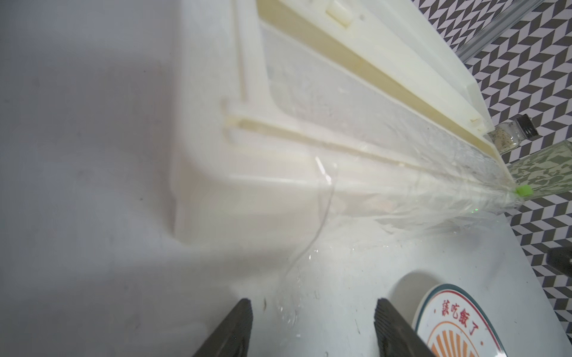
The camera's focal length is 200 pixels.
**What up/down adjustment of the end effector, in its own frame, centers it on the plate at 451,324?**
112 millimeters down

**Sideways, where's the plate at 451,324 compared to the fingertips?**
152 millimeters to the right

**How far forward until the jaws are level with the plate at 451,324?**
52 millimeters

